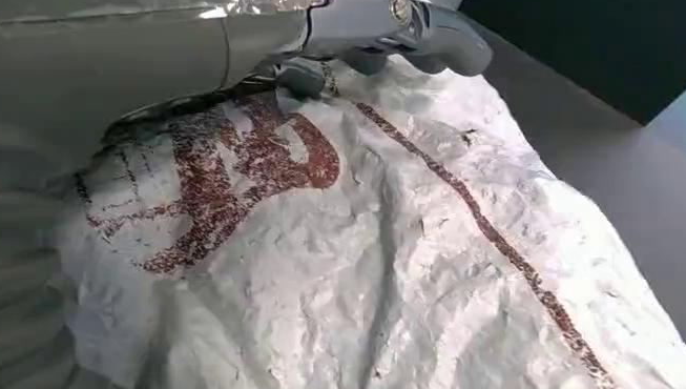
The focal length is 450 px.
Operator: distance camera point <611, 50>
Robot: around 260 mm
Operator: Work out how far point <515, 8> is from the camera's viewpoint.
Robot: around 279 mm
Operator: How far off is point <574, 19> from whoever took this picture?
Robot: around 263 mm
Operator: Find the distance between point <617, 0> and the camera.
Robot: around 244 mm
Operator: What's the depth to point <596, 24>?
Robot: around 257 mm
Operator: Taking depth into account, what's the distance between point <565, 64> and point <515, 8>?
Robot: around 49 mm
Operator: What's the range from the camera to point <565, 64>?
Robot: around 281 mm
Operator: Check: point <659, 78> nearer than 500 mm to camera?
Robot: yep
